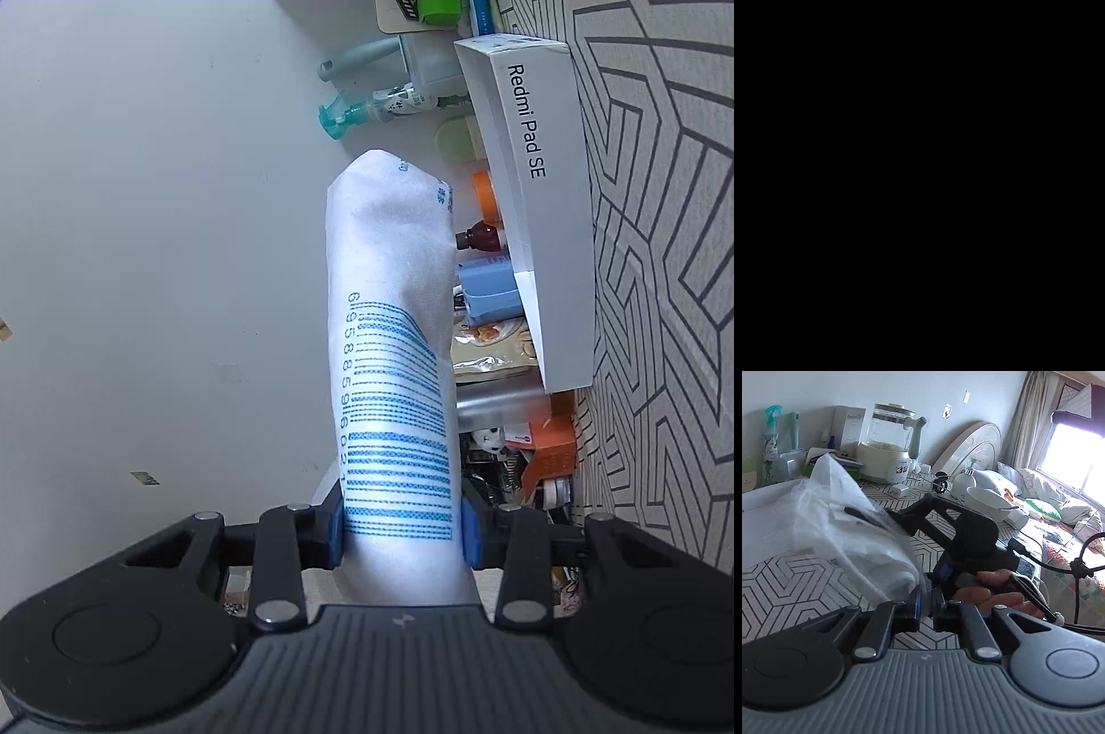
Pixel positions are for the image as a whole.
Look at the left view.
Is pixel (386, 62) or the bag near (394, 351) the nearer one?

It looks like the bag near (394, 351) is nearer.

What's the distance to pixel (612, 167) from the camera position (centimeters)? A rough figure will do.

Pixel (612, 167) sits about 16 cm away.

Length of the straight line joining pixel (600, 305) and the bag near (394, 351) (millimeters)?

194 mm

